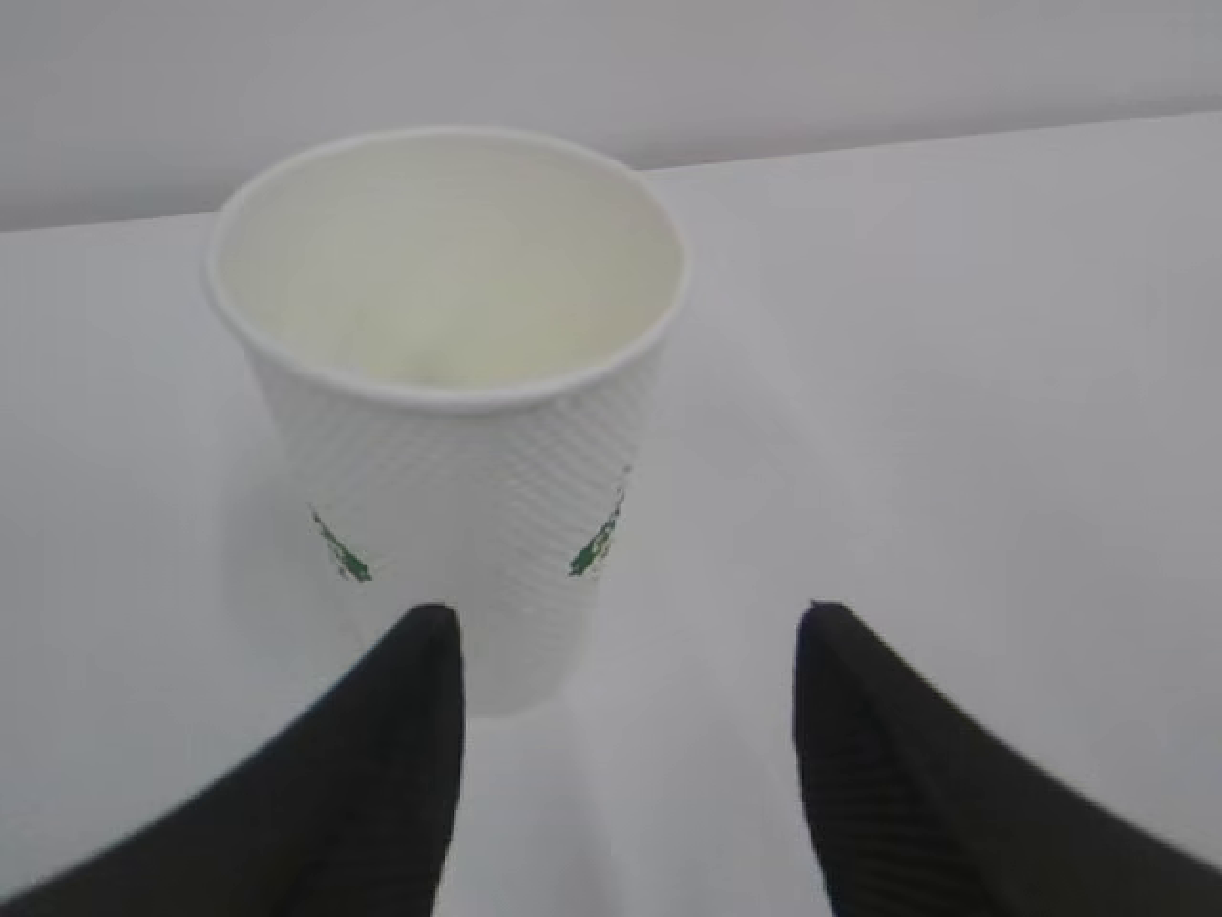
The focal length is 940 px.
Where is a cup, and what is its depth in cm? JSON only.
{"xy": [449, 402], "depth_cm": 13.5}
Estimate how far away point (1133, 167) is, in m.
0.466
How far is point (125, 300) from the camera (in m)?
0.340
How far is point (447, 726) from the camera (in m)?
0.106
